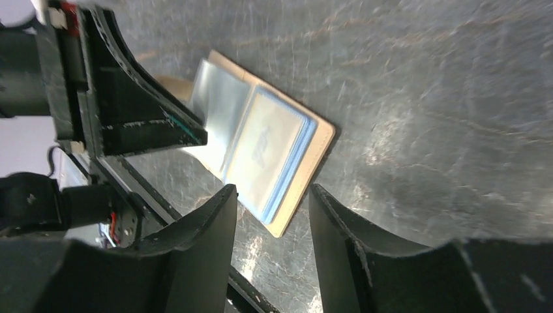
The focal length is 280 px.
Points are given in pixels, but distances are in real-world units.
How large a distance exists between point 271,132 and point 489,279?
196mm

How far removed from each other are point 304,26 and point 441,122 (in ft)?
0.387

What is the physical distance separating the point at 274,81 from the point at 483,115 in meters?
0.144

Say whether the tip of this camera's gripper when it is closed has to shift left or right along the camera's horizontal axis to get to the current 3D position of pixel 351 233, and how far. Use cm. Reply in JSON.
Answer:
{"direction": "right", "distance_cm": 2.4}

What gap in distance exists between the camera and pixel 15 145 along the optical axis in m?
0.581

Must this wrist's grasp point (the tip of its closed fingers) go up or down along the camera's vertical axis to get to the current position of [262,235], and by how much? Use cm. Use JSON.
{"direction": "down", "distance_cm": 5.1}

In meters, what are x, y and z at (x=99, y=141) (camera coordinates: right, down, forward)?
(-0.121, -0.011, 0.192)

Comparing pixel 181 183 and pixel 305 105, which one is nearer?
pixel 305 105

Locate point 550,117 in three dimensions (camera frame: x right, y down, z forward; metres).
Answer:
(0.125, -0.018, 0.127)

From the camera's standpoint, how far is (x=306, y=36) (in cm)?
20.8

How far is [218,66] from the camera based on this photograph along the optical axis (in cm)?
27.2

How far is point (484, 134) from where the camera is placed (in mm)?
142

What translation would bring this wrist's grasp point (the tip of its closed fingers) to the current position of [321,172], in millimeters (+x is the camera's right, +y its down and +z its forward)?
(35, -6, 56)

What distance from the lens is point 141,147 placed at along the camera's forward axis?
0.215 m

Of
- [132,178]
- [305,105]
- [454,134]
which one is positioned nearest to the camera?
[454,134]

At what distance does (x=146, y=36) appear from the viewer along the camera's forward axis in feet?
1.194

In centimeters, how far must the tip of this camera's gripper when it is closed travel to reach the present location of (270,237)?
10.5

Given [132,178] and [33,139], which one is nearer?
[132,178]

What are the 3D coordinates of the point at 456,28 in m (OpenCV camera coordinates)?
(0.096, -0.069, 0.148)

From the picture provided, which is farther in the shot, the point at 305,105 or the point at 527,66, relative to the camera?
the point at 305,105

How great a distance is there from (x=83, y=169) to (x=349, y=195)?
51.7cm

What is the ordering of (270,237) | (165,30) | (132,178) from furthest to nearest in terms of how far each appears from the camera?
1. (132,178)
2. (165,30)
3. (270,237)

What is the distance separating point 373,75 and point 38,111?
223 mm

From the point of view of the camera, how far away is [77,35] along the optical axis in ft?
0.575

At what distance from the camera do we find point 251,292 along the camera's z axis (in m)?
0.263

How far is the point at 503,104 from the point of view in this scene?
5.40 inches

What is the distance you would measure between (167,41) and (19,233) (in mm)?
292
